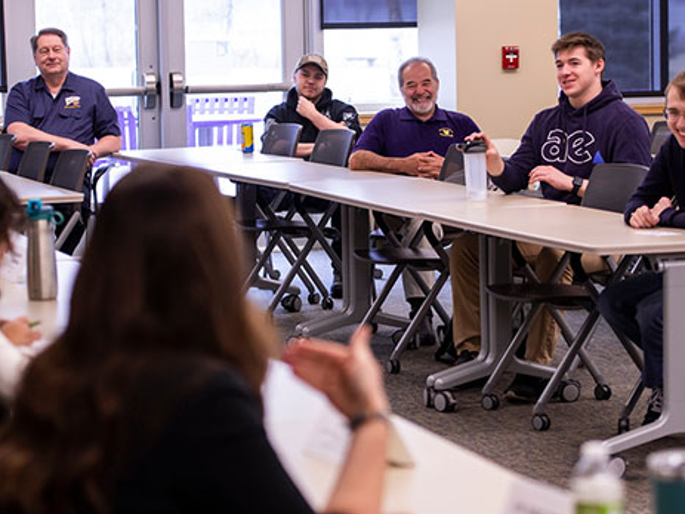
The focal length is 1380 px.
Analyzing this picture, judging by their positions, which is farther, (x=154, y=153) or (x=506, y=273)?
(x=154, y=153)

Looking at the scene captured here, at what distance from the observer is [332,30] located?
10211 millimetres

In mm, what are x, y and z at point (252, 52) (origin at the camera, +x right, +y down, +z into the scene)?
(-658, -1488, 10060)

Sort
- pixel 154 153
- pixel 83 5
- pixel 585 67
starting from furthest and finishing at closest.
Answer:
pixel 83 5, pixel 154 153, pixel 585 67

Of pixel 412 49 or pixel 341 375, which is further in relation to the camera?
pixel 412 49

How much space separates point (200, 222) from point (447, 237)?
4.59 metres

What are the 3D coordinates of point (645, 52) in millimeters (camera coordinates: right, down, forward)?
(2359, -1588, 10707)

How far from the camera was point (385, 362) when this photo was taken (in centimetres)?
609

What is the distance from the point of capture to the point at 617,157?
563 centimetres

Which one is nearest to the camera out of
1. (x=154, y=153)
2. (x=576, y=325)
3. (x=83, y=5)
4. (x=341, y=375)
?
(x=341, y=375)

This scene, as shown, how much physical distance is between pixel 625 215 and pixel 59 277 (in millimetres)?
1915

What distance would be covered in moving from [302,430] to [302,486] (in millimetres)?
298

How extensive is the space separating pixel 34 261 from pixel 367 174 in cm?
334

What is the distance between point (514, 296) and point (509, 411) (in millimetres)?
490

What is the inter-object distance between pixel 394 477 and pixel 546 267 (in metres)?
3.45

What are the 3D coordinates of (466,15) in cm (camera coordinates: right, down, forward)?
(87, -168, 960)

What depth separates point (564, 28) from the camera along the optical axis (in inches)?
411

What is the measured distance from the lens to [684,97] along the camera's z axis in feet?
15.1

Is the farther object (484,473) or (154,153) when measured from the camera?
(154,153)

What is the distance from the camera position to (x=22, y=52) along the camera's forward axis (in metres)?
9.57

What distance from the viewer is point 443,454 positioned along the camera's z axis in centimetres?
216

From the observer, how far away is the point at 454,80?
9.62 m

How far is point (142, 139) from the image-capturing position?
995cm
